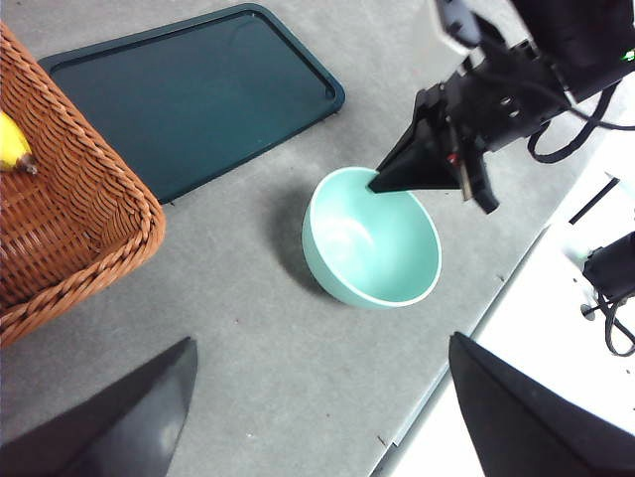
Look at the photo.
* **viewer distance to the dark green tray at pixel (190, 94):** 425 mm
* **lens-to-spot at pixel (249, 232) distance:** 383 mm
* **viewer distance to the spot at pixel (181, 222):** 364 mm
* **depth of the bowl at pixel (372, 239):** 415 mm
